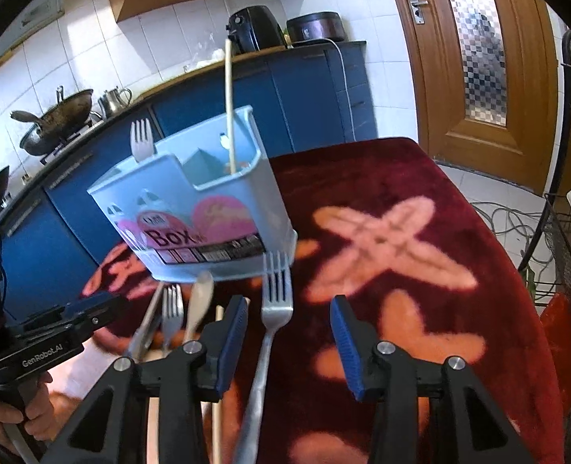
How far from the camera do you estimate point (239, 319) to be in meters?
0.10

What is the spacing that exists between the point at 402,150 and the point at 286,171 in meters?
0.19

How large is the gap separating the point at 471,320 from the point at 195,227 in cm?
22.4

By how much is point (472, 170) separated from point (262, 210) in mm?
1493

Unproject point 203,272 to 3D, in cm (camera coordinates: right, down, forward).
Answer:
(-8.0, 3.9, 22.8)

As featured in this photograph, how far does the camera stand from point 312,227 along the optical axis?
0.26 m

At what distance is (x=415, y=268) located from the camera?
0.18 m

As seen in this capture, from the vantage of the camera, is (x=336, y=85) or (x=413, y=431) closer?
(x=413, y=431)

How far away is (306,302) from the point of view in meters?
0.18

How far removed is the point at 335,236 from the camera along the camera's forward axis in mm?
239

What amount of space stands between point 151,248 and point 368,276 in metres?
0.21

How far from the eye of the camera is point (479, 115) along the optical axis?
902 millimetres

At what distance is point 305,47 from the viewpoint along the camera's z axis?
2.725 ft

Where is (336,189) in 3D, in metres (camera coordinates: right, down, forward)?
(0.065, -0.055, 0.308)

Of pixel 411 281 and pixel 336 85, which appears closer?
pixel 411 281

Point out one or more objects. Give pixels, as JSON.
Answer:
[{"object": "wooden door", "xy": [483, 62]}]

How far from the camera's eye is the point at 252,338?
0.17 metres

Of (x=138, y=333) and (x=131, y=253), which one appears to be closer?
(x=138, y=333)
